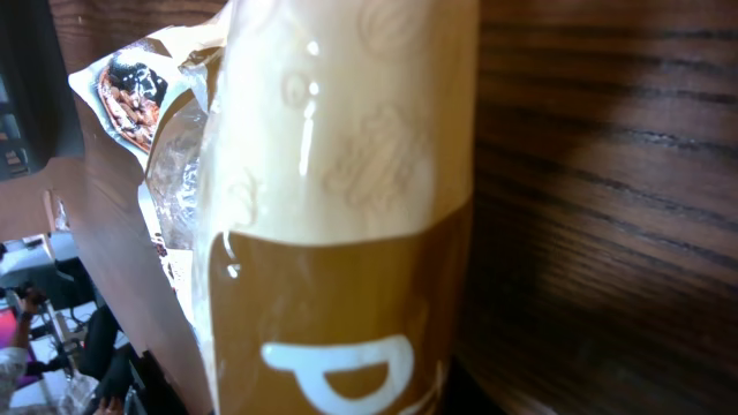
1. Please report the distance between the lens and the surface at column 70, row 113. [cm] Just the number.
35.8
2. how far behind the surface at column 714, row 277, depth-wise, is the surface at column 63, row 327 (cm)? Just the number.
207.7
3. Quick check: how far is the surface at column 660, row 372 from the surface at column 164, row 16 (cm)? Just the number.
21.1
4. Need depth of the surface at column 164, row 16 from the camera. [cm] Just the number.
16.8
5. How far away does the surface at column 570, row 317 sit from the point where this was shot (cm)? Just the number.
7.5
